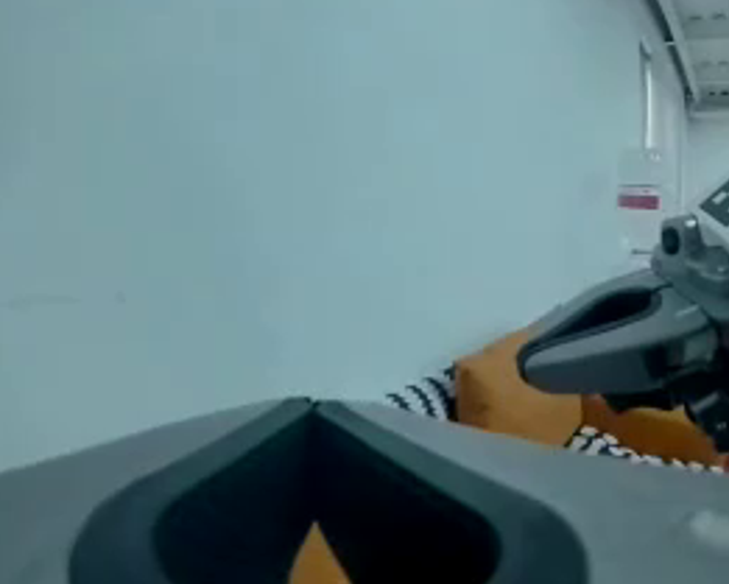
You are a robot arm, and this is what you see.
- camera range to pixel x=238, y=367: 63.9 cm
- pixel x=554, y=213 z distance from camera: 141.6 cm
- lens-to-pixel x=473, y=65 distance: 93.1 cm
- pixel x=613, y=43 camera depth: 173.7 cm
